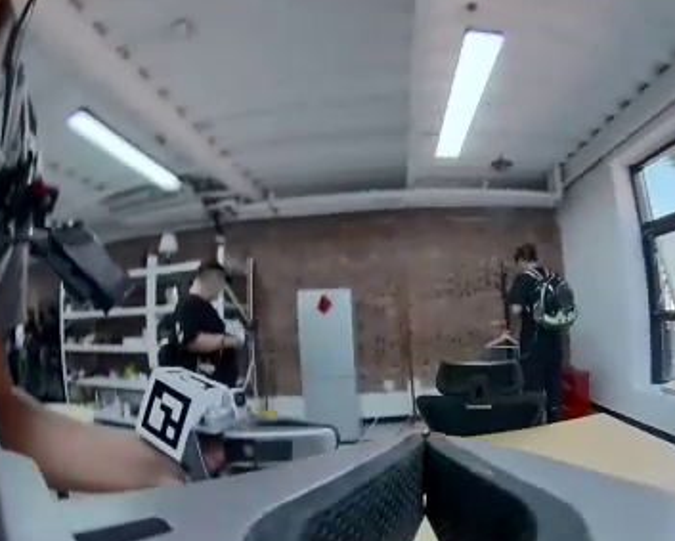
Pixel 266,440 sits 0.8 ft from the camera.
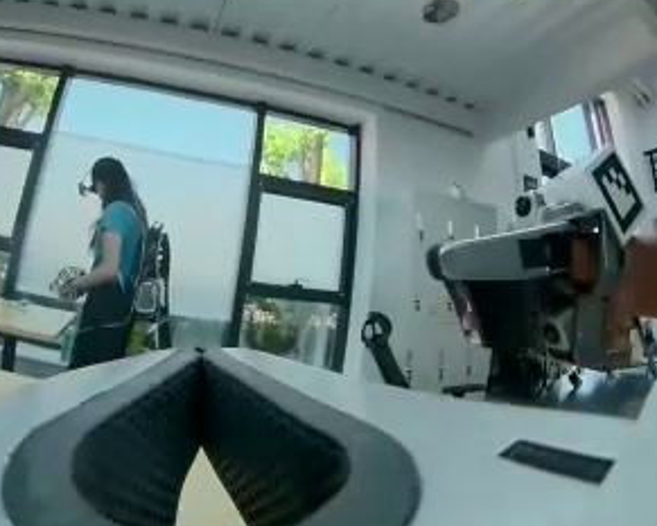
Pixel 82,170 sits 6.4 ft from the camera.
